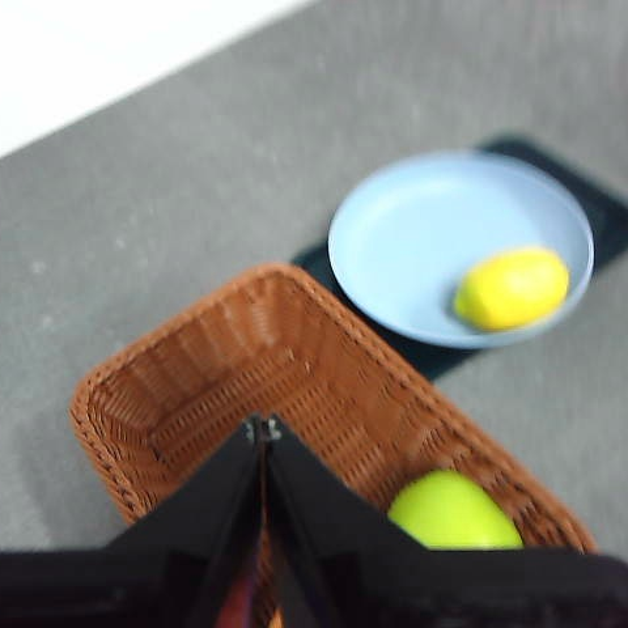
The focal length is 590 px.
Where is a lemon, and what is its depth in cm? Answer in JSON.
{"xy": [512, 288], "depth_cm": 41.2}
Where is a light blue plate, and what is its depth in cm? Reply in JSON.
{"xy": [428, 216], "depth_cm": 53.5}
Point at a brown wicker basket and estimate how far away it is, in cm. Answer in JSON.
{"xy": [268, 343], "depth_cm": 47.3}
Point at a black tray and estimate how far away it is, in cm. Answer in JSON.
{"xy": [616, 221], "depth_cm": 49.9}
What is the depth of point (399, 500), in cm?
33.5
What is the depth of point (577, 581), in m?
0.053
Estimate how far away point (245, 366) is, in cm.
46.4
